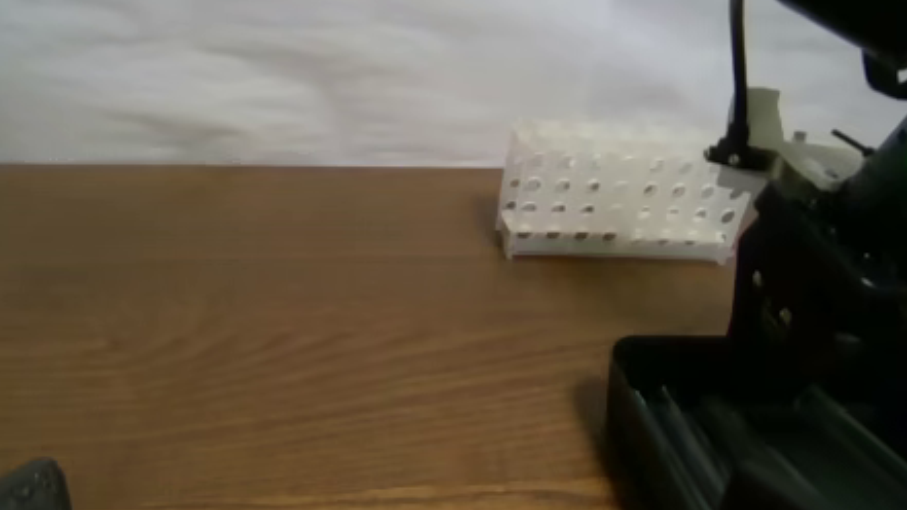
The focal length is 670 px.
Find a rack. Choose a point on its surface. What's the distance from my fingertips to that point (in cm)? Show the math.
Where the fingertips would meet: at (391, 501), depth ≈ 9.7 cm
Rack: at (620, 194), depth ≈ 48.6 cm
Forward = object depth - fingertip depth = 48.6 - 9.7 = 38.9 cm
Right of the fingertips ≈ 16.7 cm
Down from the fingertips ≈ -8.1 cm
Total distance = √(forward² + right² + down²) = √(38.9² + 16.7² + (-8.1)²) = 43.1 cm
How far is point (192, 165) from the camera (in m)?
0.615
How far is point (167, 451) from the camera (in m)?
0.324
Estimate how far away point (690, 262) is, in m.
0.517
